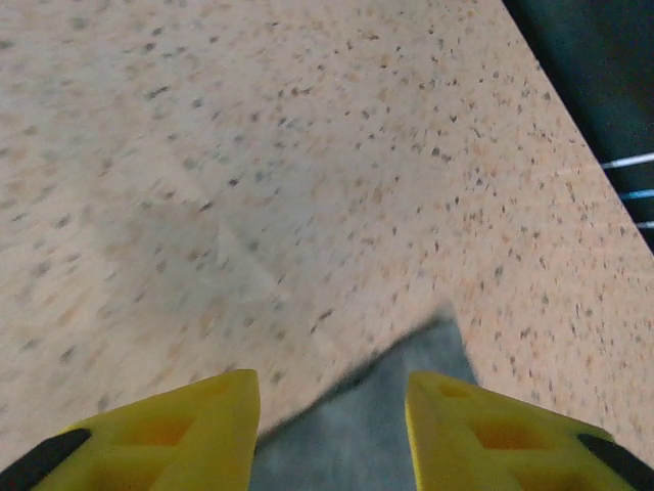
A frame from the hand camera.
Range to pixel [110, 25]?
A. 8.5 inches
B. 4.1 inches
B. 4.1 inches
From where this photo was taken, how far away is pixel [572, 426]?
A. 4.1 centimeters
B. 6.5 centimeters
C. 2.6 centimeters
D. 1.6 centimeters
B. 6.5 centimeters
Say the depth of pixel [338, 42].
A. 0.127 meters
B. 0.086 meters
A. 0.127 meters
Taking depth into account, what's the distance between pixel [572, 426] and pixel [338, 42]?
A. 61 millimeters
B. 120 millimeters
B. 120 millimeters
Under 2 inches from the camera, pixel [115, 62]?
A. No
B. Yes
A. No
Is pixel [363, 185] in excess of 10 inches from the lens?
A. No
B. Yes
A. No
